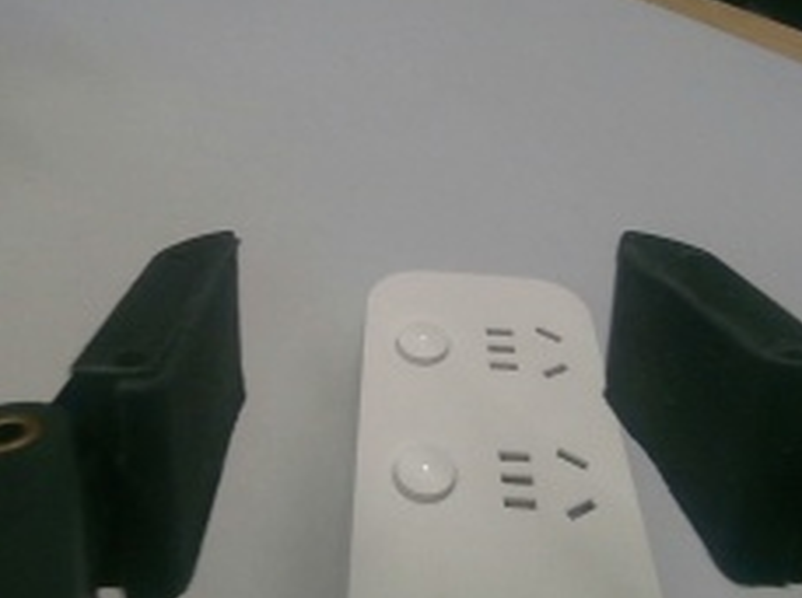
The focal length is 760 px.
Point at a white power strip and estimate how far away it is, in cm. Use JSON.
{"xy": [502, 571], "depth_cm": 16.0}
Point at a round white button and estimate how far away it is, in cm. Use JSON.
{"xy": [422, 466], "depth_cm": 17.8}
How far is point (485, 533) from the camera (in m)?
0.167
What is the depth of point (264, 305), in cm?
26.1
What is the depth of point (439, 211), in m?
0.310
